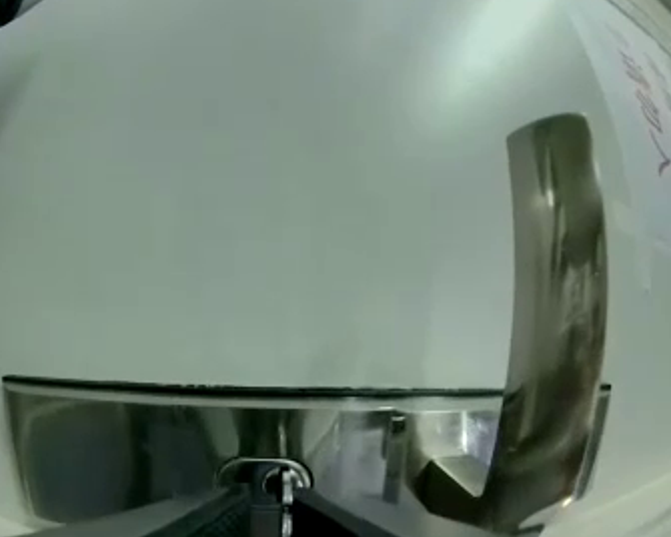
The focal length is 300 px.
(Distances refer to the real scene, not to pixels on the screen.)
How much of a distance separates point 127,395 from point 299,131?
0.136 metres

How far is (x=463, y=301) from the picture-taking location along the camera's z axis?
13.9 centimetres

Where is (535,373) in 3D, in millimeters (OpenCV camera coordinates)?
(52, 24, 71)

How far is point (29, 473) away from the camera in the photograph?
7.3 cm

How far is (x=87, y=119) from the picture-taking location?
0.383 ft

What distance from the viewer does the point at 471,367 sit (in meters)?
0.134

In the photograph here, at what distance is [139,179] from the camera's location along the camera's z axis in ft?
0.386

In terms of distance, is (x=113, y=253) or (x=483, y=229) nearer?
(x=113, y=253)

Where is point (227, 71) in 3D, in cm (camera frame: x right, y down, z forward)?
(-4.7, -9.8, 13.5)

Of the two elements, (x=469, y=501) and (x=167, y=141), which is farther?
(x=167, y=141)

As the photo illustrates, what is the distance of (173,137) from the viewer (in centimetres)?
12.4

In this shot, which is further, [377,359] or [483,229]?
[483,229]

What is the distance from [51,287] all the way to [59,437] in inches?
2.70

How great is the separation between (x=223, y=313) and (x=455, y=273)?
104mm

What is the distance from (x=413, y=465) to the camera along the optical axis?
10.6 cm

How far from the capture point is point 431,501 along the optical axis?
0.108 metres

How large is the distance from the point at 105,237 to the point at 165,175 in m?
0.038

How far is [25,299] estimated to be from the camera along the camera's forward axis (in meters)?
0.095

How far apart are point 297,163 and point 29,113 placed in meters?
0.147

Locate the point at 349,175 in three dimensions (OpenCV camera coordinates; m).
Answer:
(0.007, -0.041, 0.137)
